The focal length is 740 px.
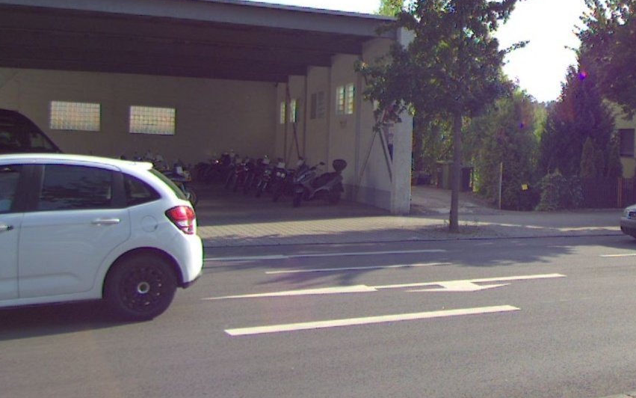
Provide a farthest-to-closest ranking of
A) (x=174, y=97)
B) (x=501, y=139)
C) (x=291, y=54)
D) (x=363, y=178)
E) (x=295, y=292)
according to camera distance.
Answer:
(x=174, y=97)
(x=291, y=54)
(x=501, y=139)
(x=363, y=178)
(x=295, y=292)

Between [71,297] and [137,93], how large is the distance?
3067cm

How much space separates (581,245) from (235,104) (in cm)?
2674

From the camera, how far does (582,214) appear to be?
20180mm

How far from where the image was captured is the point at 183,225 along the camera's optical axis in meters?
7.53

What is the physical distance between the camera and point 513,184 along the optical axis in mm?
25334

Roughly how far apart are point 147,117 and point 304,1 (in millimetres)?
19811

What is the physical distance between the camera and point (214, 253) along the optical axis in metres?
7.61

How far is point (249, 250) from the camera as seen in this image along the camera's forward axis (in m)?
7.71

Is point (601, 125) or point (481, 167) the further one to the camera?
point (601, 125)

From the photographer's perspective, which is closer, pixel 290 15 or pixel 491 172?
pixel 290 15

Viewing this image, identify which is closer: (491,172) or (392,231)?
(392,231)

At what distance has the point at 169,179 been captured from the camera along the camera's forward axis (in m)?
7.58

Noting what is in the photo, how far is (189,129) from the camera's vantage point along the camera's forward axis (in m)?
37.5

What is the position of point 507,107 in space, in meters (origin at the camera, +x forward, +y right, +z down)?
(26.02, 6.85, -3.20)

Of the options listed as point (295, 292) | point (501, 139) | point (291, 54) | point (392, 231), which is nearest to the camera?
point (295, 292)

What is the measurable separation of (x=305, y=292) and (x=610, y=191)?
61.5ft

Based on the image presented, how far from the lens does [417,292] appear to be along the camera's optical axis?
8.26 meters

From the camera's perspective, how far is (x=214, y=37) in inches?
881

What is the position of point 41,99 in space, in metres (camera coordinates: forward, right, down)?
(35.83, -12.18, -4.34)

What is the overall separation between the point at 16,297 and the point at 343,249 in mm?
6281

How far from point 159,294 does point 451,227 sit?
919 centimetres

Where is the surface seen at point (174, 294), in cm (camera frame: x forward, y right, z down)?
(854, -152, 99)
